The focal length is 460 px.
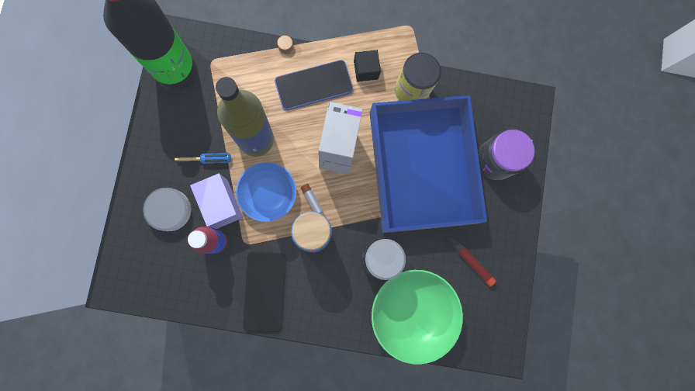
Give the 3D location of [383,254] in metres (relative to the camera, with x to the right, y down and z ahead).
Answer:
(0.065, 0.106, 0.842)

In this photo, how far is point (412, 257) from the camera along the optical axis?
954mm

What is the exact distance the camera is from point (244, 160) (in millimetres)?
959

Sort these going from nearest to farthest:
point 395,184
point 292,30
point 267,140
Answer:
point 267,140 < point 395,184 < point 292,30

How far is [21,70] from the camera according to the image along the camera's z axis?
0.682 m

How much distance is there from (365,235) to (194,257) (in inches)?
13.70

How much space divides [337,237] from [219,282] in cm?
25.3

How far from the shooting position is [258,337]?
1611mm

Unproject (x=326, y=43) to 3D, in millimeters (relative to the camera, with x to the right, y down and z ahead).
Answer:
(-44, -329, 1001)

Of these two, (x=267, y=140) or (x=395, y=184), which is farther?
(x=395, y=184)

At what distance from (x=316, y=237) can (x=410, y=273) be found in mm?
223

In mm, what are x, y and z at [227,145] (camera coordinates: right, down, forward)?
(-248, -104, 961)

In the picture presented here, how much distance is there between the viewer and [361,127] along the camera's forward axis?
98.2 cm

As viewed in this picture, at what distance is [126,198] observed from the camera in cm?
93.7

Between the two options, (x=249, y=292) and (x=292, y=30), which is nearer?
(x=249, y=292)

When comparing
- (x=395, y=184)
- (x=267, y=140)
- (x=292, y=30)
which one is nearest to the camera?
(x=267, y=140)

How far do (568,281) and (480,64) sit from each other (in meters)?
0.875

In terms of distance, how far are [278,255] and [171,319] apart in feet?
0.789

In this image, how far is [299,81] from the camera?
0.978 metres

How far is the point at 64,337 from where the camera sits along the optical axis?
1576 mm

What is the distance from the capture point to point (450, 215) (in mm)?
965

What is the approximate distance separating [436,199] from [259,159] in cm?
37.7
